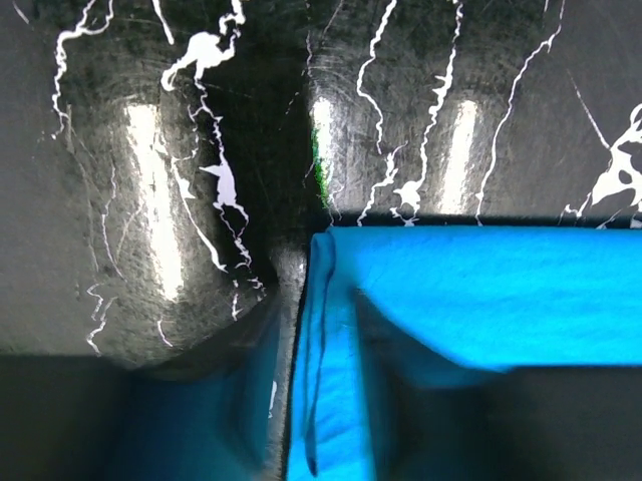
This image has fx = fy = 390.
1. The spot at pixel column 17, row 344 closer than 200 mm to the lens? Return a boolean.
True
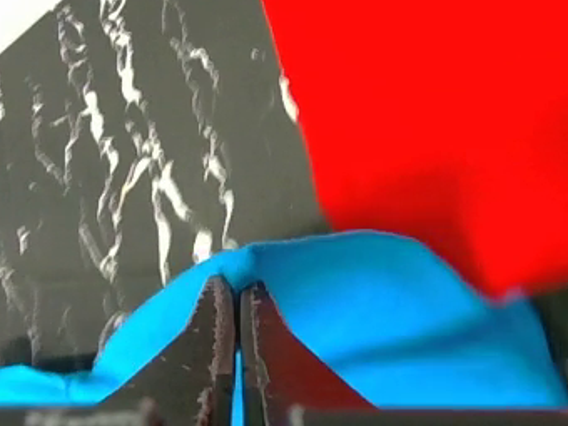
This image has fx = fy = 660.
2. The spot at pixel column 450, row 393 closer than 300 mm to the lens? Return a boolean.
True
